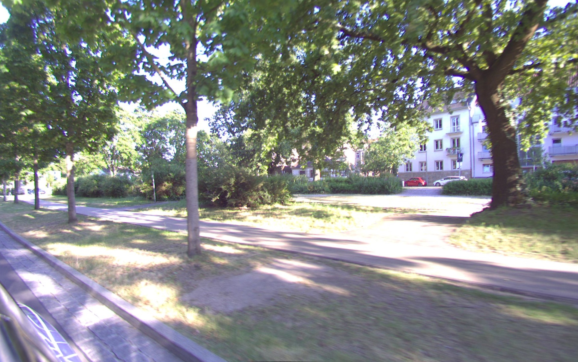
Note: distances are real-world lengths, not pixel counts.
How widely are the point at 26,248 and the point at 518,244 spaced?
10.8 metres

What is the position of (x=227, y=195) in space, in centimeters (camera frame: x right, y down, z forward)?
(-247, 65, 1298)

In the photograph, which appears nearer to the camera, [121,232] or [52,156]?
[121,232]

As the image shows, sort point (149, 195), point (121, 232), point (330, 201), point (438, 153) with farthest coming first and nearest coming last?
point (438, 153)
point (330, 201)
point (149, 195)
point (121, 232)

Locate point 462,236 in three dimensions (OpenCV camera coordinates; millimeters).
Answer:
(3703, 1143, 6232)

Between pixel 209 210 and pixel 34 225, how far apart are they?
6.60 metres

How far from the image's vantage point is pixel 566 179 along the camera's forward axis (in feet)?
59.7

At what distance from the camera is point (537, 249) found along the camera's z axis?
5136 millimetres

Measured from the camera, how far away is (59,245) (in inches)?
290

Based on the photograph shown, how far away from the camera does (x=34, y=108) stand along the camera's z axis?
9276 millimetres

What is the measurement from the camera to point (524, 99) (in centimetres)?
901

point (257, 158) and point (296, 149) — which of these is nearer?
point (296, 149)

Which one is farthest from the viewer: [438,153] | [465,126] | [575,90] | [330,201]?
[438,153]

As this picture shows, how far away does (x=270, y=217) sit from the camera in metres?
10.3

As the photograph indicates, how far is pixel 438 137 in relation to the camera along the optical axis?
160 feet

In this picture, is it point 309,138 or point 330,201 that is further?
point 330,201

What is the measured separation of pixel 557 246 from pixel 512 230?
1260 millimetres

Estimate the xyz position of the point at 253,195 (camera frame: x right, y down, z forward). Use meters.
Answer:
(-1.25, 0.60, 11.89)

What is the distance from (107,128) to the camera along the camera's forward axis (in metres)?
11.3

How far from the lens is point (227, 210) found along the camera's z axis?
42.2 ft

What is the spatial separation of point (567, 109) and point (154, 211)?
17.5 metres

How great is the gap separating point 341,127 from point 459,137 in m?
43.3

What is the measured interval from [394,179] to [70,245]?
2750 centimetres
